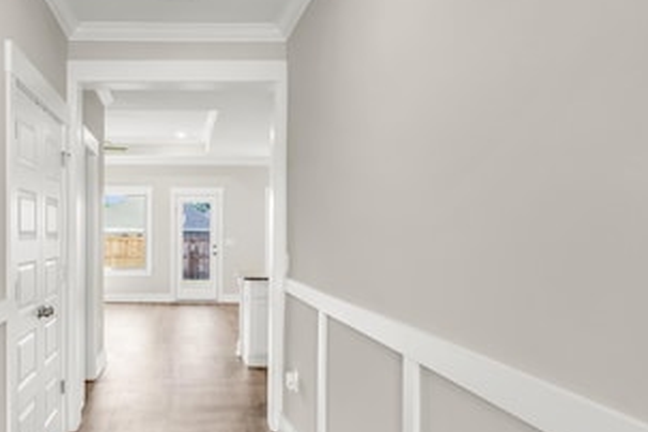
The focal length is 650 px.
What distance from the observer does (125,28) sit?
379 cm

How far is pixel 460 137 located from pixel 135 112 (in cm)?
562

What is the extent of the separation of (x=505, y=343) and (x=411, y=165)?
0.71 metres

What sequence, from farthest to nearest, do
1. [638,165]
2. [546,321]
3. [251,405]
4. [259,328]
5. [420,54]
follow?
[259,328]
[251,405]
[420,54]
[546,321]
[638,165]

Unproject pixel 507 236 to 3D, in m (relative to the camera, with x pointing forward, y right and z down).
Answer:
(1.46, 0.36, 0.05)

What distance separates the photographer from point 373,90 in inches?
94.2

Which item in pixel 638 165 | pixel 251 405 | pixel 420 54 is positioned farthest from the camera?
pixel 251 405

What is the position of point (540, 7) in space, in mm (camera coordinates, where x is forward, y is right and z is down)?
(1374, 387, -388)

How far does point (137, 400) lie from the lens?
448cm

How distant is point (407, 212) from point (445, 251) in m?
0.30

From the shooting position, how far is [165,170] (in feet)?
36.1

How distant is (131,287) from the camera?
1087 cm

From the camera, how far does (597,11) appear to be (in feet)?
3.95

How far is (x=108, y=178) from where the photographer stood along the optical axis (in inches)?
416

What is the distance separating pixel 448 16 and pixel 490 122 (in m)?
0.39

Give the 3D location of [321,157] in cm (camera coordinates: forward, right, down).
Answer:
(313, -3, -27)

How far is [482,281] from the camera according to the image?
1559 millimetres

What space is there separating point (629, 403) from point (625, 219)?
0.93 feet

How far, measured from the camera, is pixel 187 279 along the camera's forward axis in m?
11.2

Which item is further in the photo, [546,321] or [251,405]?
[251,405]

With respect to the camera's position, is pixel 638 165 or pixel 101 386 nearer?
pixel 638 165

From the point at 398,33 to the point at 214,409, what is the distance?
3.09m
